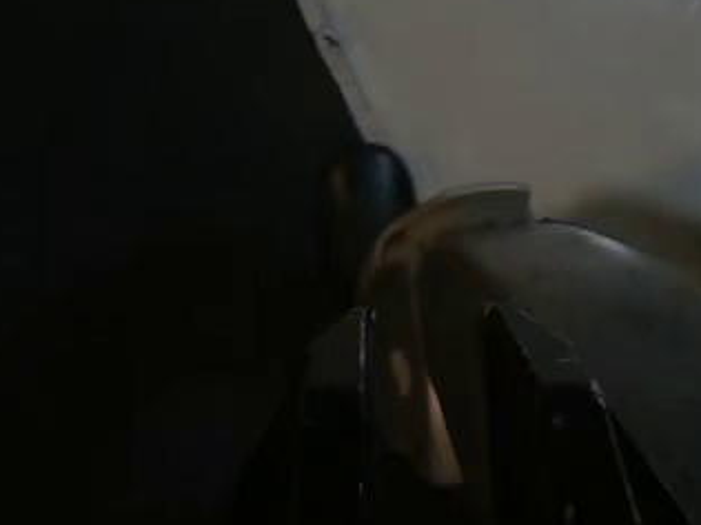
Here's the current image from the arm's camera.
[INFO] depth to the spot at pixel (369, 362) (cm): 9.6
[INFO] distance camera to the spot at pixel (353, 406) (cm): 8.9
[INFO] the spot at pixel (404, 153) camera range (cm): 58.9
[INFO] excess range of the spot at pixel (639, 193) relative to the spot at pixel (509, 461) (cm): 50.8
